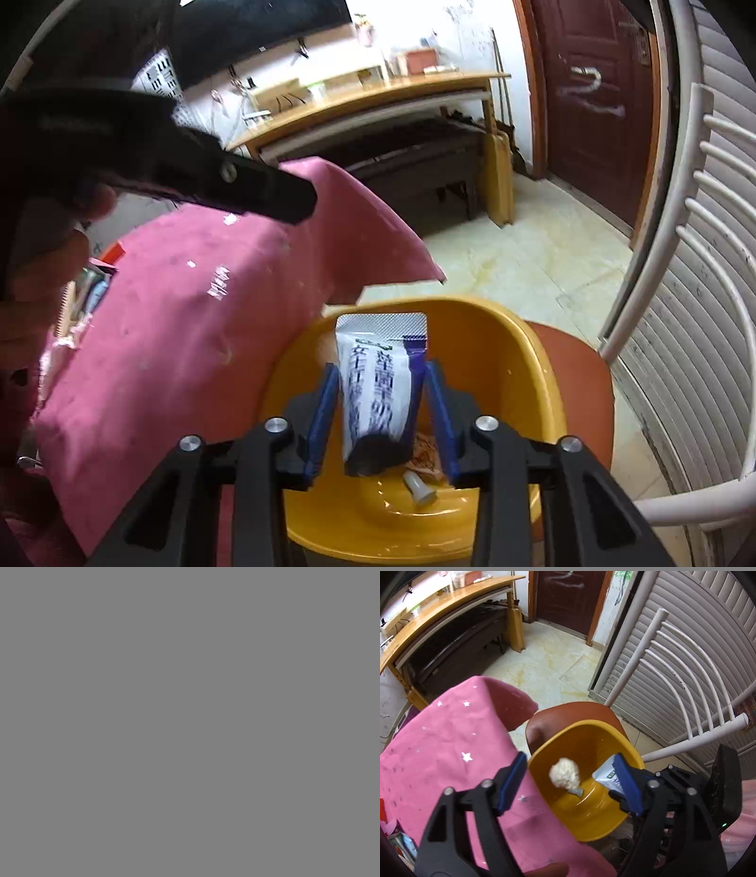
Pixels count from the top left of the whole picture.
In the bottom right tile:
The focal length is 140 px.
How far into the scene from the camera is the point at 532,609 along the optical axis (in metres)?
1.316

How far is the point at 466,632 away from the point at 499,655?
538mm

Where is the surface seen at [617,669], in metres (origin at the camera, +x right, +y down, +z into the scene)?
(0.266, -0.284, 0.759)

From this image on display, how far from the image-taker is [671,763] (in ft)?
3.051

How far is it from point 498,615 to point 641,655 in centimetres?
104.7

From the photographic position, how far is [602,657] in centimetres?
73.6

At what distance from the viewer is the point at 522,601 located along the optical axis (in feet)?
4.104

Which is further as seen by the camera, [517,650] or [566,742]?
[517,650]

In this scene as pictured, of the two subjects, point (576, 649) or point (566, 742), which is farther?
point (576, 649)

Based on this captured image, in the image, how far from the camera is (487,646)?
1.204 meters

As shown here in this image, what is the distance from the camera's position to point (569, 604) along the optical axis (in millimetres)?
1140

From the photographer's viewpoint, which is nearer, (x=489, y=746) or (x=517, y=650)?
(x=489, y=746)

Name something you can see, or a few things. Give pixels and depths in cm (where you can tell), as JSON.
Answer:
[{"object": "crumpled tissue ball", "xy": [564, 773]}, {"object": "pink cloth", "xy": [450, 740], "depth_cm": 13.0}]

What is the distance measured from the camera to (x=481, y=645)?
826mm

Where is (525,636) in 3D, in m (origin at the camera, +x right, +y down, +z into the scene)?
(-0.482, -0.904, 1.342)

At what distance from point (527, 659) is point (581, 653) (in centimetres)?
52.1

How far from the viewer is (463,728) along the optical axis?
13.9 centimetres

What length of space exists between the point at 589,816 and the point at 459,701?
1.262 ft
